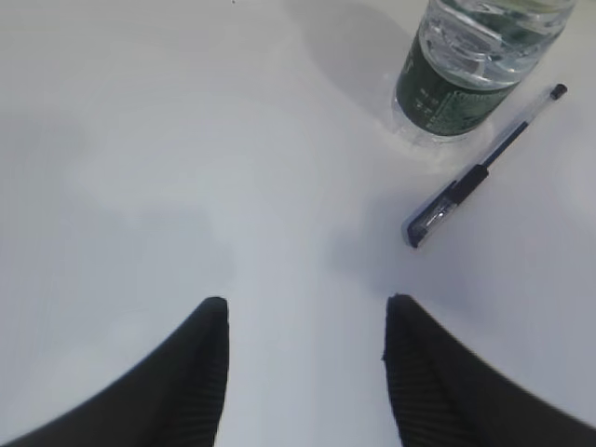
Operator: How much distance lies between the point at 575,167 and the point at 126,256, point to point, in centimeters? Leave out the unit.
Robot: 29.3
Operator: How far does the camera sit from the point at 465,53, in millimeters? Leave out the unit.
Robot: 212
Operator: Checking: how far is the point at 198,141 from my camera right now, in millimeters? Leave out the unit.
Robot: 306
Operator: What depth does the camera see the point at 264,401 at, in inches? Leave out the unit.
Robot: 10.5
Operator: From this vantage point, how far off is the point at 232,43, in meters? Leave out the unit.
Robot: 0.324
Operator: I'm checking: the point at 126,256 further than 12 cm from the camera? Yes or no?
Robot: Yes.
